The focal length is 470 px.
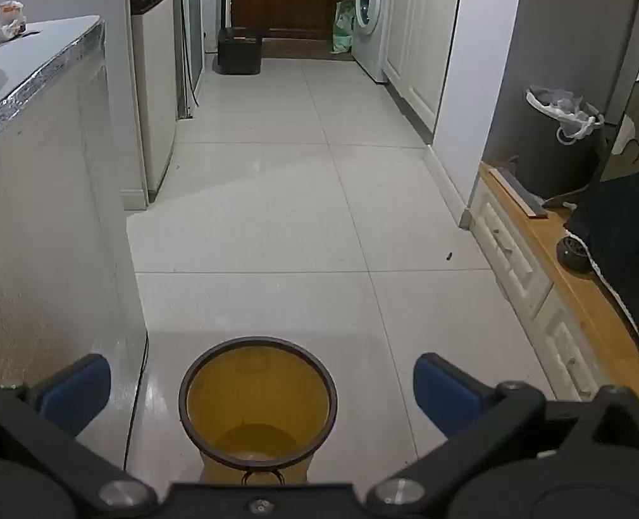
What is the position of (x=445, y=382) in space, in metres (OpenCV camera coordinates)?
(0.031, 0.030, 0.111)

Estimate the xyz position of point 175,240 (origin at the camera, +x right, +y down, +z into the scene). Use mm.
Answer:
(-439, -56, 1395)

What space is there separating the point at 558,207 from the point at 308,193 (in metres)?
0.857

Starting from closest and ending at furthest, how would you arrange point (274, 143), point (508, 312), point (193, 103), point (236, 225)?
point (508, 312) → point (236, 225) → point (274, 143) → point (193, 103)

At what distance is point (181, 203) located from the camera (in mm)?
1548

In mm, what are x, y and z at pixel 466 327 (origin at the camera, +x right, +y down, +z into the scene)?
(408, 188, 1251)

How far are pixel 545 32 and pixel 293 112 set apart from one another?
1335 millimetres

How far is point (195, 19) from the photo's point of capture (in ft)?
6.862

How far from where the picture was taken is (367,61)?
2.720 m

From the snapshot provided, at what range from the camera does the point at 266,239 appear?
1449 mm

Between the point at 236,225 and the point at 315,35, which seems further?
the point at 315,35

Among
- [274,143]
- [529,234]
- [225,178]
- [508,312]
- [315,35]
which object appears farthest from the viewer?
[315,35]

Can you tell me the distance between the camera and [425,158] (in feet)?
6.413

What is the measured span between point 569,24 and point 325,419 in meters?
1.255

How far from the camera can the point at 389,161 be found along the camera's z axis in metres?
1.917

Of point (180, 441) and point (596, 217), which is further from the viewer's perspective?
point (596, 217)

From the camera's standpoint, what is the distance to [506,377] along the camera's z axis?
112.7 centimetres

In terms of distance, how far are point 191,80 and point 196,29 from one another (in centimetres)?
33.6

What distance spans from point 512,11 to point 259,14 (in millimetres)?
2327

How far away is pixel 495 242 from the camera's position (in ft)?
4.579

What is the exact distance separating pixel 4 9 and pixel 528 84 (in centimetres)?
134.3

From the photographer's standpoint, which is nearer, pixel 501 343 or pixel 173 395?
pixel 173 395

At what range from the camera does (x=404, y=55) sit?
7.114ft
